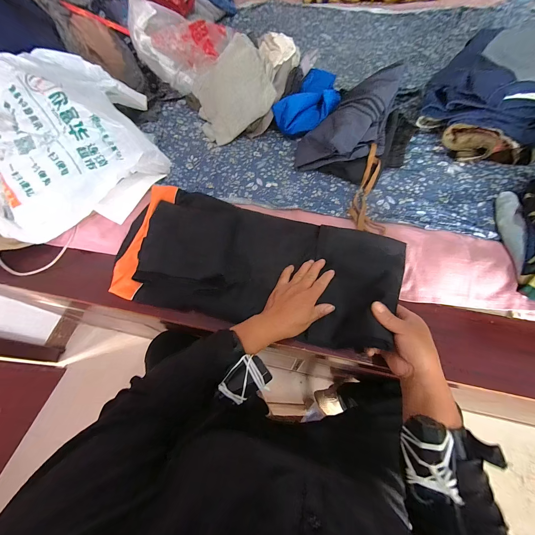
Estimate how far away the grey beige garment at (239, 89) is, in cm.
61.3
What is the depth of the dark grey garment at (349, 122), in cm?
55.6
